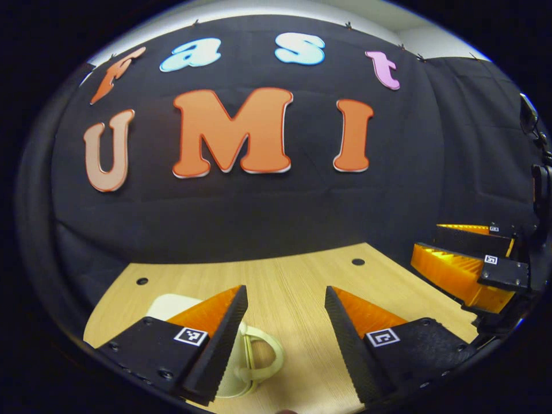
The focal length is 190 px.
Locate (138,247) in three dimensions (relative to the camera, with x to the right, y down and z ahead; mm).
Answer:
(-565, 181, 583)

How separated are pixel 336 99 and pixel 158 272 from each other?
101.8 cm

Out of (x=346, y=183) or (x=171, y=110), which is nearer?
(x=171, y=110)

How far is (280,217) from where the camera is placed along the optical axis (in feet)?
2.171

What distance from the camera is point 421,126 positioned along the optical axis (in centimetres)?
53.7

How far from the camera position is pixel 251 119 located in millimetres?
509

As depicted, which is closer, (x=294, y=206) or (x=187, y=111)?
(x=187, y=111)

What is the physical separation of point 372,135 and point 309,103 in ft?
0.885

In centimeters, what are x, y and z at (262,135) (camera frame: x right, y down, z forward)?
(-4.5, -25.4, 53.5)

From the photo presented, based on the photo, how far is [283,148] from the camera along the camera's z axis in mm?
561

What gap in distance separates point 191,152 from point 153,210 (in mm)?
269

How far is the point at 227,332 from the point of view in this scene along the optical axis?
3.16 inches

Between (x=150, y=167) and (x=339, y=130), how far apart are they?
0.657 m

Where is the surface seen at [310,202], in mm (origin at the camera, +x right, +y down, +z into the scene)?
(125, -18, 663)

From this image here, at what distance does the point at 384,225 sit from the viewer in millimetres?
712

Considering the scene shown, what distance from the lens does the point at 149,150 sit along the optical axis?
1.546 ft

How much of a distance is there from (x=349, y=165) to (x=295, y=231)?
34.6 cm

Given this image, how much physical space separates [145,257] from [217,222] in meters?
0.392

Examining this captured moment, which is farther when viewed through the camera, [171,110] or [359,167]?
[359,167]

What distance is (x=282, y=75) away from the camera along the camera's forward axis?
1.521 ft

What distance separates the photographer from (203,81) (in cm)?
42.7
